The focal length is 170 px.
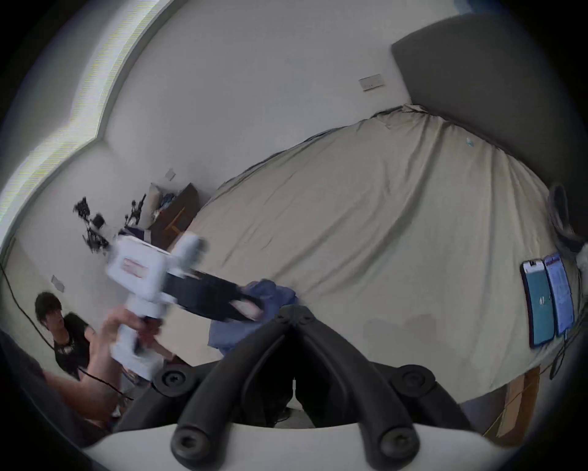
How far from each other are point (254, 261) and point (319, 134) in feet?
3.756

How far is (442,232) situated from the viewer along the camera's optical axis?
27.3cm

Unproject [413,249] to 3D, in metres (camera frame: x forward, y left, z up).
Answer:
(0.292, -0.236, -0.027)

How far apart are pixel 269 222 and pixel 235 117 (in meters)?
1.148

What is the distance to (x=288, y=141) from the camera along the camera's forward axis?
1.300 meters

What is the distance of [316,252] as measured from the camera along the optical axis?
0.416 metres

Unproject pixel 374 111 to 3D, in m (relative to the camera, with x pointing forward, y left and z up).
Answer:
(0.992, -0.596, 0.925)

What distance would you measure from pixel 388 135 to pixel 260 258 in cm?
81.5

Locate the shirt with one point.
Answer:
(270, 296)

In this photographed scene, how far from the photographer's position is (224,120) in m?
1.195

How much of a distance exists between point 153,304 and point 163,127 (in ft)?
6.487

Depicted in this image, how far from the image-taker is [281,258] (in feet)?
1.533

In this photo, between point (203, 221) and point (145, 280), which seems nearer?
point (145, 280)

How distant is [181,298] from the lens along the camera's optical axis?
162 millimetres

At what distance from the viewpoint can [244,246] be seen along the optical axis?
23.85 inches

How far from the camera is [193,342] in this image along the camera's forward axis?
0.393 meters

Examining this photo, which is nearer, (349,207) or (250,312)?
(250,312)

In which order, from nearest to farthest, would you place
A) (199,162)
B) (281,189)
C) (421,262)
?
(421,262), (281,189), (199,162)
